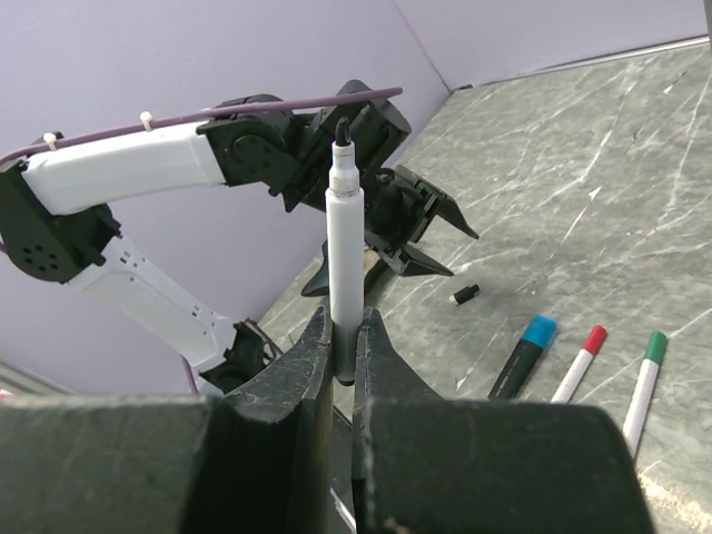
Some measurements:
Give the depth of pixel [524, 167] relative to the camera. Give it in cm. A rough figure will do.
~68 centimeters.
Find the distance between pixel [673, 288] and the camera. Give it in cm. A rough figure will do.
~41 centimeters.
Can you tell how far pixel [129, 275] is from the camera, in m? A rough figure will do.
~0.49 meters.
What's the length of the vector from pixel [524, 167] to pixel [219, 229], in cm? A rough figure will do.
~56 centimeters.
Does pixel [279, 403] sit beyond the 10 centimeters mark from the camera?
No.
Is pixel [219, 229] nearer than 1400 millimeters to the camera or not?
Yes.
